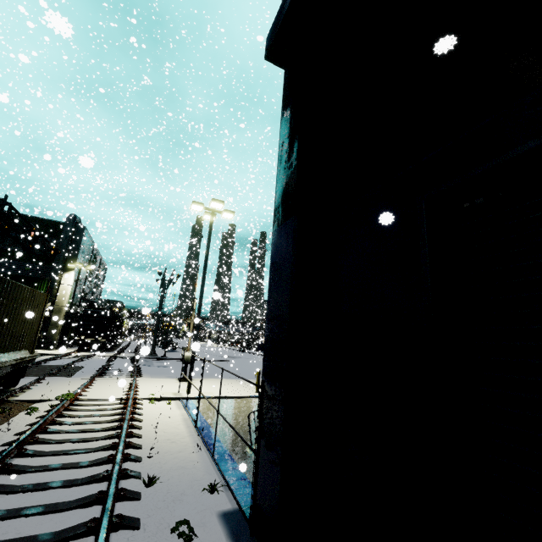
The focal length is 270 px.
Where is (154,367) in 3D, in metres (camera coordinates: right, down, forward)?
(-10.23, 8.51, 23.80)

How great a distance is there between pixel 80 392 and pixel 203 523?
33.7 ft

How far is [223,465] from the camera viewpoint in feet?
20.7

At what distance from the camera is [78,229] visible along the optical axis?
1319 inches

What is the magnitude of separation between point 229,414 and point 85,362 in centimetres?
1918

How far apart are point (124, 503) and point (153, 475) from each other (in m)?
0.72

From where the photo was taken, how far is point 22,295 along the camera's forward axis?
32.6ft

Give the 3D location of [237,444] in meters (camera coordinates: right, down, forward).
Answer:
(-0.94, 4.88, 7.64)

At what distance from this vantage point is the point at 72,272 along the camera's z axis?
3238 cm

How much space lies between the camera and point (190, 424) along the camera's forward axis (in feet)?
29.9

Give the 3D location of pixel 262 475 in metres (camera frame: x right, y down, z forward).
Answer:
(-0.14, 3.20, 4.24)

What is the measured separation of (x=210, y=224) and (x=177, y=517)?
1283 centimetres

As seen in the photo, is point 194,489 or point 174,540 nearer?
point 174,540

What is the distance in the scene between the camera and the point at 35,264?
31234 mm

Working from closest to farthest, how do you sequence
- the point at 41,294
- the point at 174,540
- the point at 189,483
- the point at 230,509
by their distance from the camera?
1. the point at 174,540
2. the point at 230,509
3. the point at 189,483
4. the point at 41,294

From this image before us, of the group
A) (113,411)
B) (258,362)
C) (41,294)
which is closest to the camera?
(113,411)

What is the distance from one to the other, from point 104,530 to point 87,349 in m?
38.8

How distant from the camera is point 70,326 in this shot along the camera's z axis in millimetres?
36938

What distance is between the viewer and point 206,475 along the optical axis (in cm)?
585

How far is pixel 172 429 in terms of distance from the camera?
8500mm

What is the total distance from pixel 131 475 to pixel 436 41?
8420 mm

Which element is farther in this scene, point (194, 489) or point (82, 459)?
point (82, 459)

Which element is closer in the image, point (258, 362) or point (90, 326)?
point (90, 326)
